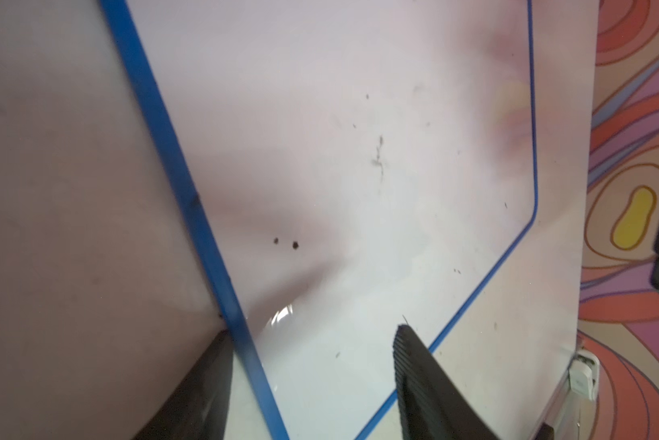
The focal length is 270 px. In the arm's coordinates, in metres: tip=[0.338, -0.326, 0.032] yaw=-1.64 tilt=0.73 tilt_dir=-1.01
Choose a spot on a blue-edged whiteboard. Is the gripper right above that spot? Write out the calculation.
Blue-edged whiteboard: pixel (336, 81)
Spot straight below the gripper: (276, 325)
Offset right in the image ≈ 0.025 m
Offset up in the image ≈ 0.094 m
Image right, in the arm's axes = (cos(yaw), sin(yaw)) = (cos(-1.64), sin(-1.64)) = (-0.069, -0.998)
Image up, in the arm's axes = (-sin(yaw), cos(yaw)) = (0.998, -0.069)
Move = offset right × image right + offset up × image up = 0.025 × (-0.069, -0.998) + 0.094 × (0.998, -0.069) = (0.092, -0.031) m
Goal = tip + move = (0.338, -0.326) + (0.092, -0.031) = (0.430, -0.357) m
Length of the move = √(0.092² + (-0.031)²) = 0.097 m
Lined up (within 0.02 m)? 0.097 ≥ 0.02, so no
